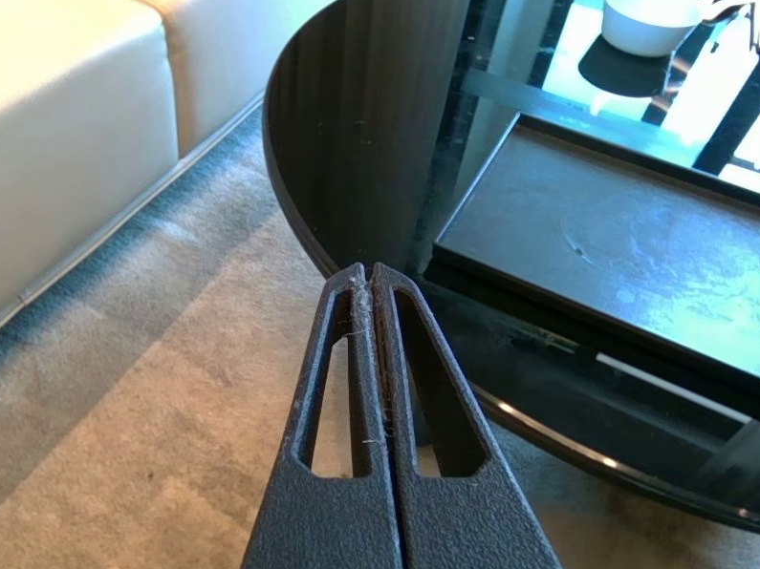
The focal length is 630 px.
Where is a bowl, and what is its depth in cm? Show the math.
Position in the image: (652, 15)
Opposite edges: (604, 13), (692, 29)
Size in pixels = sqrt((692 - 604)^2 + (29 - 13)^2) = 89 px
Real size: about 10.7 cm
Depth = focal length * real size / size in pixels = 630 * 10.7 / 89 = 75.7 cm
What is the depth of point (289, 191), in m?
0.560
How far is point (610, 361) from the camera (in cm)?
45.7
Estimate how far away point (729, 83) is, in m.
0.770
